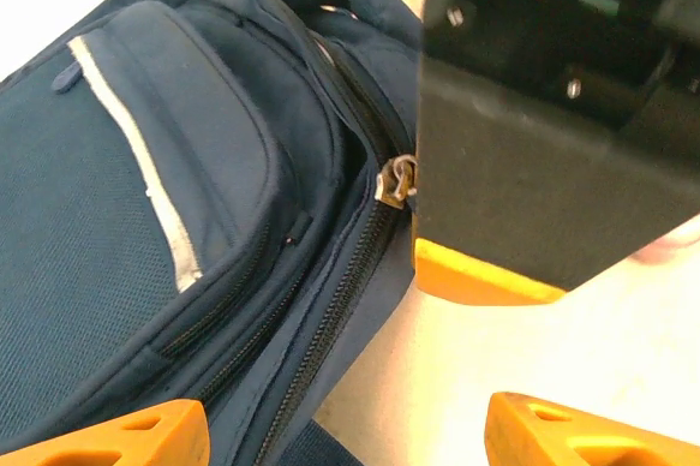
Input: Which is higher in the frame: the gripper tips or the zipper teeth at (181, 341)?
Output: the zipper teeth at (181, 341)
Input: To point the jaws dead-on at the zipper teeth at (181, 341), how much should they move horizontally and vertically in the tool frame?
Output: 5.2 cm to the left, then 2.3 cm down
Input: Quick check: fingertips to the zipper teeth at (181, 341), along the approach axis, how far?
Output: 5.3 cm
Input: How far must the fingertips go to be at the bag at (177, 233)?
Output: 10.3 cm
